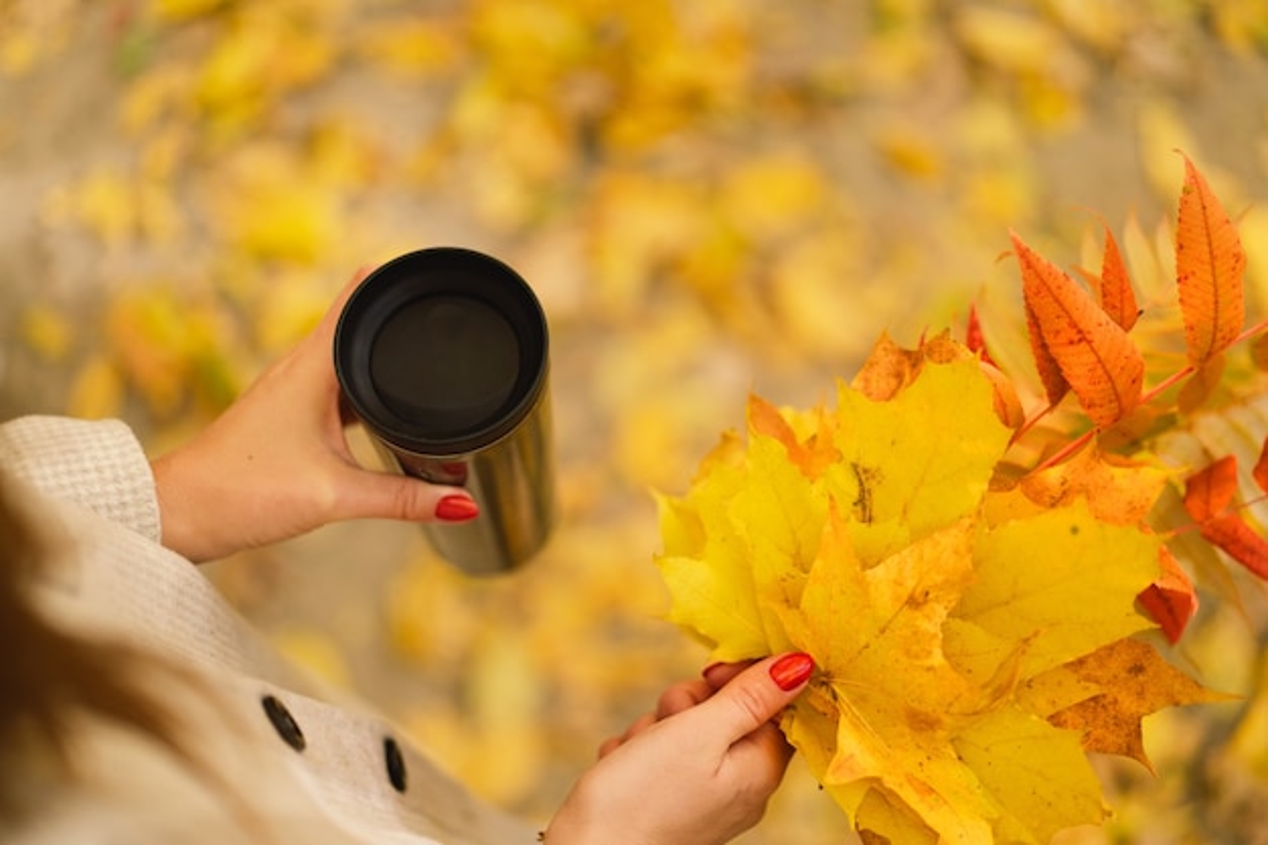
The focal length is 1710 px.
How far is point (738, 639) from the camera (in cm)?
60.9
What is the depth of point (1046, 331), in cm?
57.7
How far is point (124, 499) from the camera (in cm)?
67.0
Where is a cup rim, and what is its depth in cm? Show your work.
Location: (440, 282)
Opposite edges: (335, 371), (543, 313)
Size in the image = √((543 − 335)² + (371 − 313)²) = 216 px
Real size ≈ 8.4 cm
Depth = focal length × real size / size in the image = 1710 × 8.4 / 216 = 66.5 cm
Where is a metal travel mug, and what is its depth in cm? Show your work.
Location: (456, 394)
Opposite edges: (408, 256), (517, 564)
Size in the image = √((517 − 408)² + (564 − 256)²) = 327 px
Real size ≈ 12.8 cm
Depth = focal length × real size / size in the image = 1710 × 12.8 / 327 = 66.9 cm
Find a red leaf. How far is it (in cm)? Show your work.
Location: (1208, 270)
Opposite edges: (1185, 157), (1214, 355)
Size in the image = √((1214 − 1185)² + (355 − 157)²) = 200 px
Real size ≈ 6.7 cm
Depth = focal length × real size / size in the image = 1710 × 6.7 / 200 = 57.3 cm
